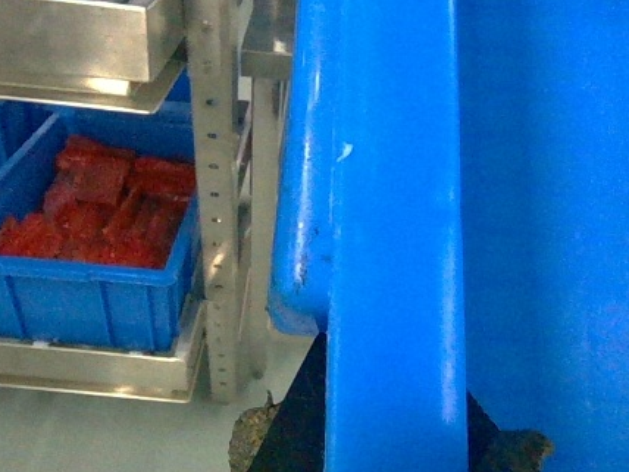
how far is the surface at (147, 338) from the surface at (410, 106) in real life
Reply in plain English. The surface at (410, 106) and the surface at (147, 338) are 0.916 meters apart.
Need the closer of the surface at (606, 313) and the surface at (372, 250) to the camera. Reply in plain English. From the camera's viewpoint, the closer of the surface at (606, 313) and the surface at (372, 250) is the surface at (372, 250).
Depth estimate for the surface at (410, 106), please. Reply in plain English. From the lens, the surface at (410, 106) is about 0.071 meters away.
